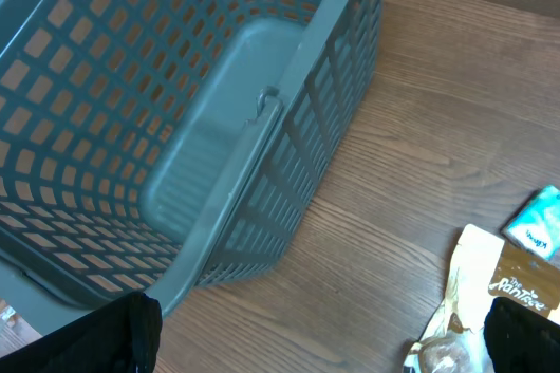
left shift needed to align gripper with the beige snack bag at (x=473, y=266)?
No.
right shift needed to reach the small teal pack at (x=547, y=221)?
Yes.
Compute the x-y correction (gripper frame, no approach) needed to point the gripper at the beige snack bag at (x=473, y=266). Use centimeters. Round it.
Right: 17 centimeters, down: 16 centimeters.
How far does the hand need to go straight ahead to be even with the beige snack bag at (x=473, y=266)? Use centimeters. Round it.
22 centimeters.
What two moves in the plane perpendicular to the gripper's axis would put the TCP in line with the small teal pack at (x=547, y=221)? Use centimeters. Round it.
Right: 25 centimeters, down: 12 centimeters.
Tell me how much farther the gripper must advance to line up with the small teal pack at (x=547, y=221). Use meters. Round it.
0.25 meters.
